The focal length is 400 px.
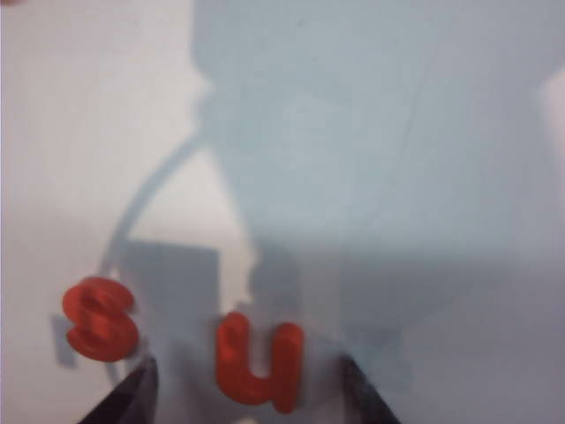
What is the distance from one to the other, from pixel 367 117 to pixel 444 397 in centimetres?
7.0

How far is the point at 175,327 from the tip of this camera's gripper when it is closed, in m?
0.027

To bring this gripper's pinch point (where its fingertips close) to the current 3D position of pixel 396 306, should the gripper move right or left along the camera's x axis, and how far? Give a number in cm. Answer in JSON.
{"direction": "right", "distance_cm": 3.5}

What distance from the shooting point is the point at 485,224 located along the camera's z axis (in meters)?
0.085

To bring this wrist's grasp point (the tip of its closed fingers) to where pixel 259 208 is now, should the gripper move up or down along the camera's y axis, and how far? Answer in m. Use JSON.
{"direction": "up", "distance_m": 0.038}

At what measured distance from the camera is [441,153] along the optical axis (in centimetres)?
8.4

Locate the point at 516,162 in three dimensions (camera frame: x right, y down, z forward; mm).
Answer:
(46, -10, 81)

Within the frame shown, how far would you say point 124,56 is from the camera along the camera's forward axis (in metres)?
0.094

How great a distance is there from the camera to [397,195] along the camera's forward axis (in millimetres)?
88

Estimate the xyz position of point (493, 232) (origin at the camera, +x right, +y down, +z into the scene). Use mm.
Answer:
(44, 5, 86)

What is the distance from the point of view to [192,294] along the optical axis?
0.352 ft

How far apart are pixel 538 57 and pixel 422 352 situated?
68 mm

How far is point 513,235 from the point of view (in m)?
0.085

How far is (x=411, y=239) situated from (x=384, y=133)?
0.080ft

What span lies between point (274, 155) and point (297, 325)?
4.3 centimetres

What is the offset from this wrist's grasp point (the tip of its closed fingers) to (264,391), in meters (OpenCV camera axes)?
(0.003, 0.007, 0.004)

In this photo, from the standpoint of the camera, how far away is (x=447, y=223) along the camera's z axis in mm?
87

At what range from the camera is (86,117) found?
100 mm

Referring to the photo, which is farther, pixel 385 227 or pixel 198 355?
pixel 198 355

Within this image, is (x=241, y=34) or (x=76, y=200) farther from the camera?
(x=76, y=200)

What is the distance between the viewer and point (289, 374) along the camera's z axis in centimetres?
9.9

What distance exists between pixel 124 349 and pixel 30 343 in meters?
0.036

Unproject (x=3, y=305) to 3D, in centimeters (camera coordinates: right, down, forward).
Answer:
(-8.8, 2.9, 12.4)

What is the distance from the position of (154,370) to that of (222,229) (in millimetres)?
48
